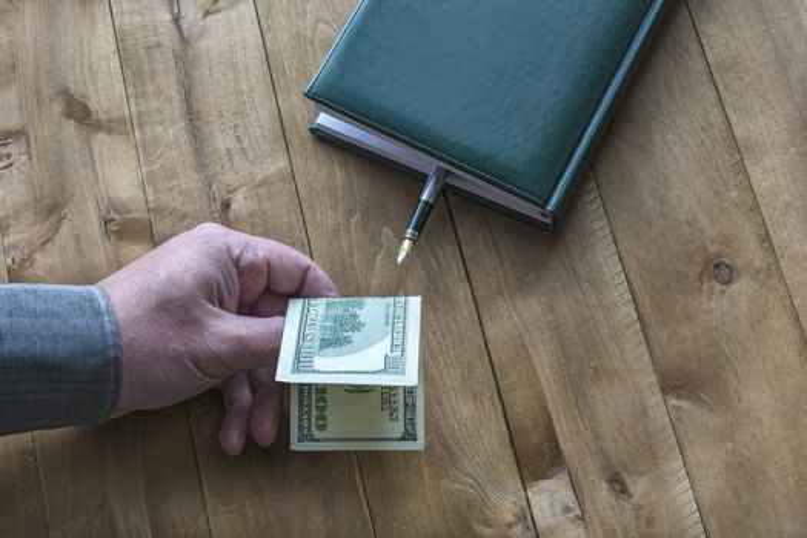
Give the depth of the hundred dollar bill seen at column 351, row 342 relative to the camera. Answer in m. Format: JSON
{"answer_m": 0.726}
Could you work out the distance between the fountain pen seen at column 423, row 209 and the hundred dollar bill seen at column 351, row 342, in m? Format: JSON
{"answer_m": 0.086}
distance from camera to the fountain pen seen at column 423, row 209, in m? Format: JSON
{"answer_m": 0.769}
